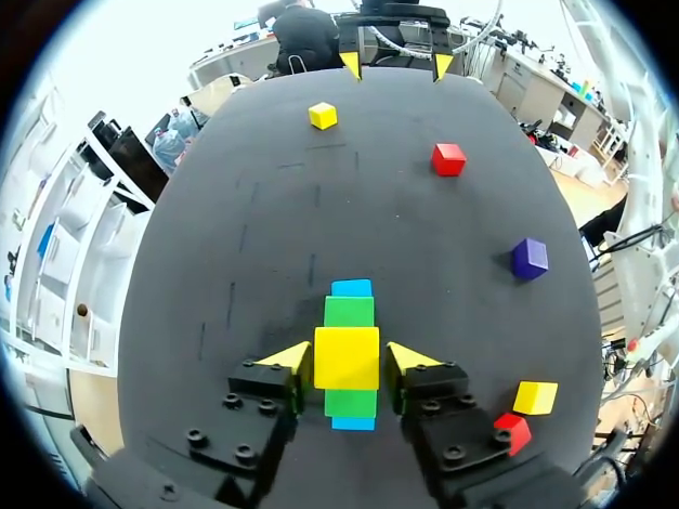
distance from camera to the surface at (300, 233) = 23.5 cm
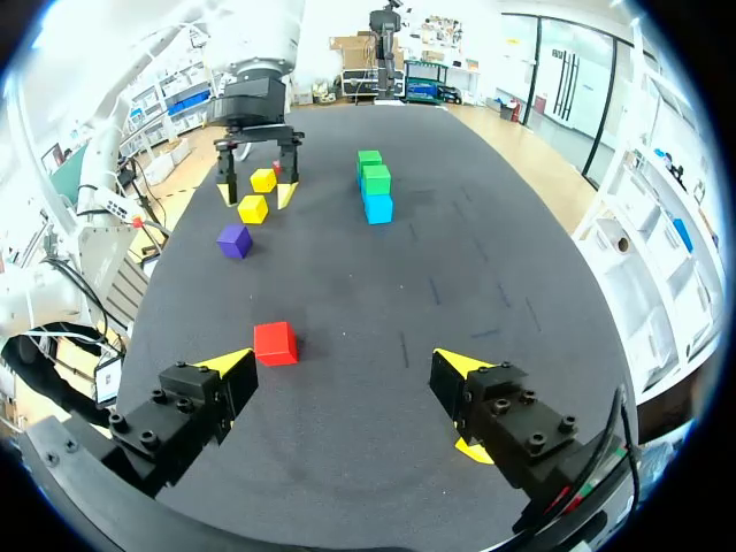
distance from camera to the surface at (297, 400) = 18.4 cm
